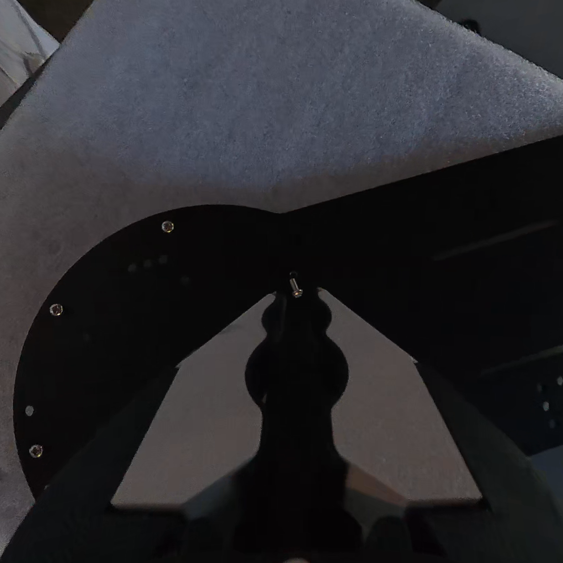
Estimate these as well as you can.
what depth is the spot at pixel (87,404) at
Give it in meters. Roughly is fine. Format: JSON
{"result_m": 0.15}
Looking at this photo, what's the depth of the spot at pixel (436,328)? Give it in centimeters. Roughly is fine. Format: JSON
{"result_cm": 15}
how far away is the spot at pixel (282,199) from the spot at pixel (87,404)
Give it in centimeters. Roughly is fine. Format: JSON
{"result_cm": 12}
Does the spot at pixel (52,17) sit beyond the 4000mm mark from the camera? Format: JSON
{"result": false}
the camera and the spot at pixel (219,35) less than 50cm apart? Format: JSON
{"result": true}
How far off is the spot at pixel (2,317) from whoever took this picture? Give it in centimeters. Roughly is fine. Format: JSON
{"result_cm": 17}
